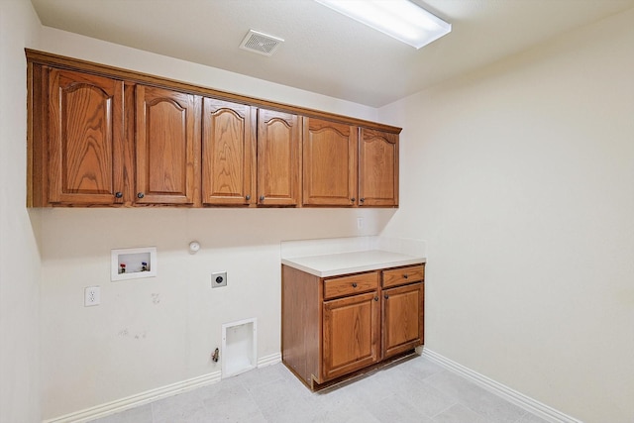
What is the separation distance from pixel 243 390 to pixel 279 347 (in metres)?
0.51

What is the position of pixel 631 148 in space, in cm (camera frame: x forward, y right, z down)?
(163, 175, -35)

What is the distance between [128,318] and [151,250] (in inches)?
19.1

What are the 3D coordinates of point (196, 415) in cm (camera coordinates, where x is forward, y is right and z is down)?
(195, -80, 136)

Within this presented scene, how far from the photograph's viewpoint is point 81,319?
189 cm

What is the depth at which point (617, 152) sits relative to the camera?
5.51 ft

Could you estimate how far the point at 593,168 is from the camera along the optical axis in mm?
1766

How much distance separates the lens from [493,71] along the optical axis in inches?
88.4

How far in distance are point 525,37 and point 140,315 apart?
3206mm

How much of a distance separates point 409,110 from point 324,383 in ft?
8.51

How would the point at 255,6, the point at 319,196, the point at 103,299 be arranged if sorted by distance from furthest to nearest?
the point at 319,196, the point at 103,299, the point at 255,6

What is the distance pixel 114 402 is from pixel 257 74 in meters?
2.61

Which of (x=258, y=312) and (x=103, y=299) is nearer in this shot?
(x=103, y=299)

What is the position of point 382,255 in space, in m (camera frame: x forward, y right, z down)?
(2.92, 0.66, 0.43)

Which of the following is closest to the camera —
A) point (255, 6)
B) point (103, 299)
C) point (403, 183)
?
point (255, 6)

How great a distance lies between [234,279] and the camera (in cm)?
244

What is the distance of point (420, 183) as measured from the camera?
2.83m

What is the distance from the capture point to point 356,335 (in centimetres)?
232

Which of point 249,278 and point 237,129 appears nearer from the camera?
point 237,129

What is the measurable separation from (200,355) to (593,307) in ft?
8.82

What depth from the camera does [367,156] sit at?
109 inches

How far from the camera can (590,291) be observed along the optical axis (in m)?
1.78
